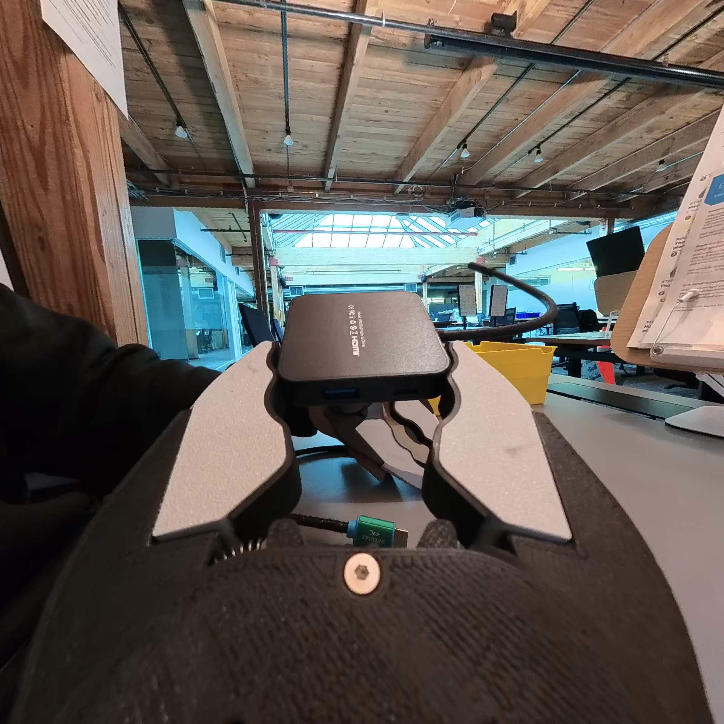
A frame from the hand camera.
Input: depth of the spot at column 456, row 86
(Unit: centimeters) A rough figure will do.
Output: 327 cm.
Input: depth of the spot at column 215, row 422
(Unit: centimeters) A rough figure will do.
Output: 8 cm.
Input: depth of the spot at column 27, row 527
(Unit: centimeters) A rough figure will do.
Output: 22 cm.
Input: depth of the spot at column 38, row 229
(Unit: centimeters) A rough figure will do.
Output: 65 cm.
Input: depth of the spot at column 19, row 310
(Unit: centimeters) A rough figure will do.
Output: 29 cm.
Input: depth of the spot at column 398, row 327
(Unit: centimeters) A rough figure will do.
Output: 13 cm.
